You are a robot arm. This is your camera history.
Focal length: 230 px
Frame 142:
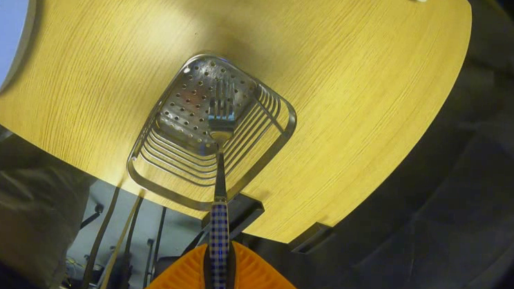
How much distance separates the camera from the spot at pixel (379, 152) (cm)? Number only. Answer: 31.8
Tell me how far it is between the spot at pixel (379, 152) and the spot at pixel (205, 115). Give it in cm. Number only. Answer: 26.7
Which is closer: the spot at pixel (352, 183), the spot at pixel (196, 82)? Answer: spot at pixel (196, 82)
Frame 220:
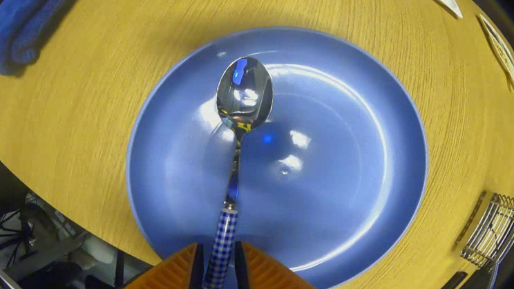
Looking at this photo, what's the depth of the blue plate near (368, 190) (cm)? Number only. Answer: 15.0
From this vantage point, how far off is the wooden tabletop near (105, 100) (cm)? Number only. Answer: 14.9
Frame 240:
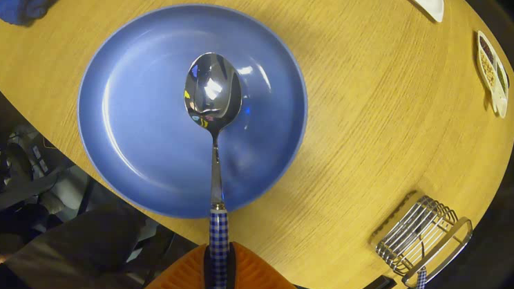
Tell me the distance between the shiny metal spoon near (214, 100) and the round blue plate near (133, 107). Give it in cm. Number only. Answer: 8.5
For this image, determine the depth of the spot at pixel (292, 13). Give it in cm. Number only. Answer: 19.4
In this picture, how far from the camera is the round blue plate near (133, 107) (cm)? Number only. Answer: 18.3
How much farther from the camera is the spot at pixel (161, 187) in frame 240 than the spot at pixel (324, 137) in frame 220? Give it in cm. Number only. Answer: 3.8
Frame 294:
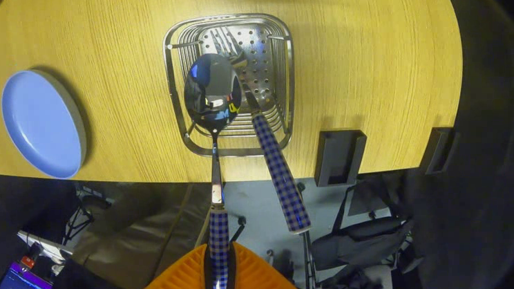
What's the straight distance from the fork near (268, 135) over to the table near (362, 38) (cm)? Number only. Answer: 17.8
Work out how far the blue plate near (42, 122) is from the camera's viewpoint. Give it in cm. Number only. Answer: 24.4
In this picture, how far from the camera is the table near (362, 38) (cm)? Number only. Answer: 20.7
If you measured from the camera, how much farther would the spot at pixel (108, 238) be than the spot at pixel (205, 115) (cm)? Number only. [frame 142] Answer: 85.6
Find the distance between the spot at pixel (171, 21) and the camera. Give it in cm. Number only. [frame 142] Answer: 17.4
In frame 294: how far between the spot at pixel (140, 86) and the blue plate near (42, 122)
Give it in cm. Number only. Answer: 21.2
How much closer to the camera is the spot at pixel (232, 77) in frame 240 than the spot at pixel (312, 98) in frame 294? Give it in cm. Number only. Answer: 8.6
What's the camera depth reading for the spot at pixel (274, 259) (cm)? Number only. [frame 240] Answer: 23.3
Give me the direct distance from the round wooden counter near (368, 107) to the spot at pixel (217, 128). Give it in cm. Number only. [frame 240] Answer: 15.9
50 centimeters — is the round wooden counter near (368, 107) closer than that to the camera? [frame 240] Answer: Yes
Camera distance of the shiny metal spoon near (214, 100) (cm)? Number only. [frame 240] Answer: 15.9
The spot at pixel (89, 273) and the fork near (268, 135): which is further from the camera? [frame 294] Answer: spot at pixel (89, 273)
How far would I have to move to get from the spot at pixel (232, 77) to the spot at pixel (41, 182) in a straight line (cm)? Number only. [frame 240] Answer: 124.6
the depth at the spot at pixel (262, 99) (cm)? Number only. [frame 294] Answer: 24.0
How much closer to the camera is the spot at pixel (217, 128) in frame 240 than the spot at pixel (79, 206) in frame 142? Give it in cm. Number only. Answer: 22.3
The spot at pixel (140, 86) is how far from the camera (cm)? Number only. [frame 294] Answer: 23.5
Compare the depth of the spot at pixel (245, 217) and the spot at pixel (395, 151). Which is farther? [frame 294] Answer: spot at pixel (245, 217)
